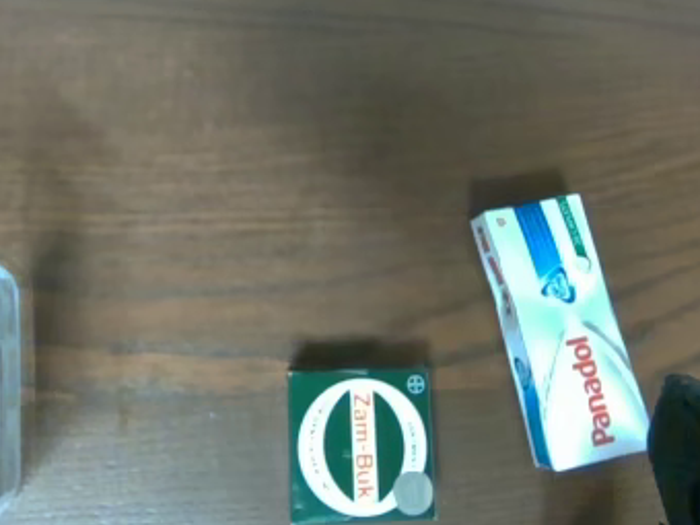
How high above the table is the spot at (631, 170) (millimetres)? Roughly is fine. It's 0mm up.
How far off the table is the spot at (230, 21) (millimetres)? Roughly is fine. Its height is 0mm.
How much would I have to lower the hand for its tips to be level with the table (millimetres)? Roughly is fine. The tips are 230mm up.
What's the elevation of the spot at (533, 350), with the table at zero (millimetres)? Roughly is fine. It's 31mm up.
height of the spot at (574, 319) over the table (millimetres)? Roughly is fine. It's 32mm up.
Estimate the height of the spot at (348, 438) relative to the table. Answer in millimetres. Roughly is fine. It's 27mm up.
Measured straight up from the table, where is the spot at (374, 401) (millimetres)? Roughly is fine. Its height is 27mm.
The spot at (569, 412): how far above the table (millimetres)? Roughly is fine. Its height is 31mm.
